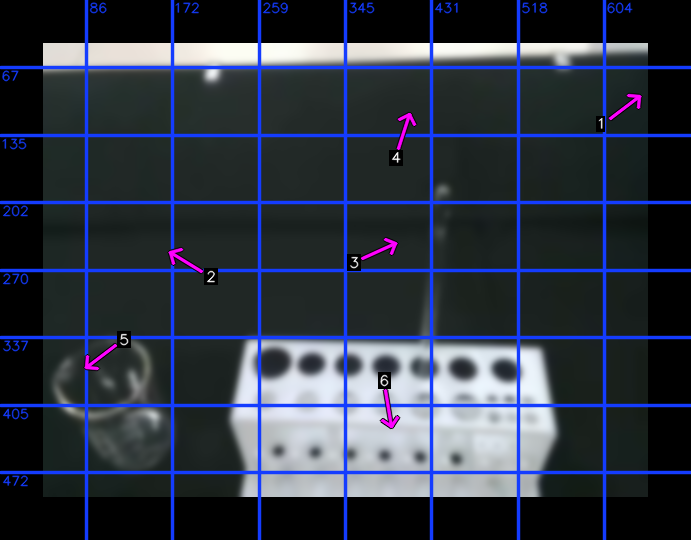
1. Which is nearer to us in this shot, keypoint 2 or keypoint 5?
Keypoint 5 is nearer.
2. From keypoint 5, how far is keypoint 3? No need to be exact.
Estimated: 338 mm.
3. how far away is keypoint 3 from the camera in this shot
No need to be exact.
Depth: 695 mm.
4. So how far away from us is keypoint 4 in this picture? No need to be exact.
853 mm, roughly.
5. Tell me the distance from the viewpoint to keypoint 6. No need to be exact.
About 451 mm.
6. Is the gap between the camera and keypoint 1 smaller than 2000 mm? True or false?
True
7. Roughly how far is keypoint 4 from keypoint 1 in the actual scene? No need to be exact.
About 307 mm.
